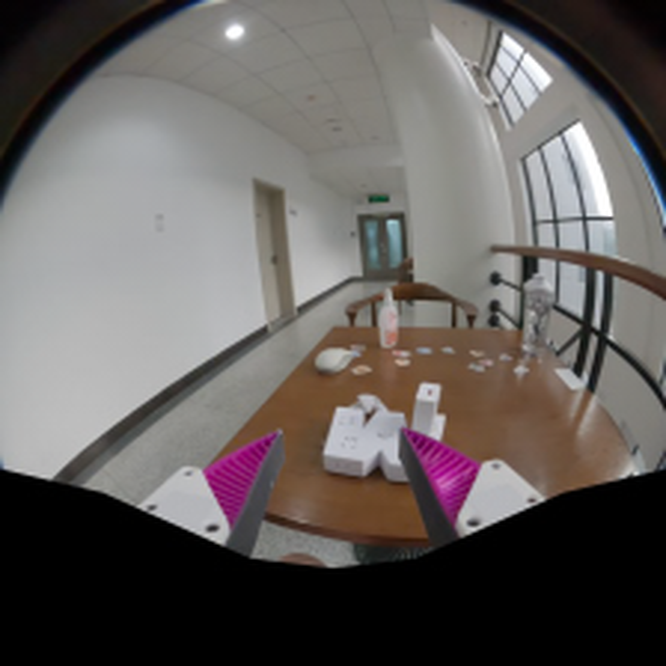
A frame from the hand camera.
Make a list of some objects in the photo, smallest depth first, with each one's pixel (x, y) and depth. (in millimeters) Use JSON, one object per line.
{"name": "white box", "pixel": [498, 492], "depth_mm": 66}
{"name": "white box", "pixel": [185, 500], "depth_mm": 68}
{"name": "white box", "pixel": [426, 405], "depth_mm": 289}
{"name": "white box", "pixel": [349, 450], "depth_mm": 291}
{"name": "clear plastic bottle", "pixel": [539, 298], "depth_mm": 468}
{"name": "white computer mouse", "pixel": [331, 361], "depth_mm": 556}
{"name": "white plastic bottle", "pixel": [388, 322], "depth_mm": 644}
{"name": "wooden chair", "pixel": [417, 289], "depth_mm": 1300}
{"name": "door", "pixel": [275, 257], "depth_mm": 3786}
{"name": "door", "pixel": [382, 236], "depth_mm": 7121}

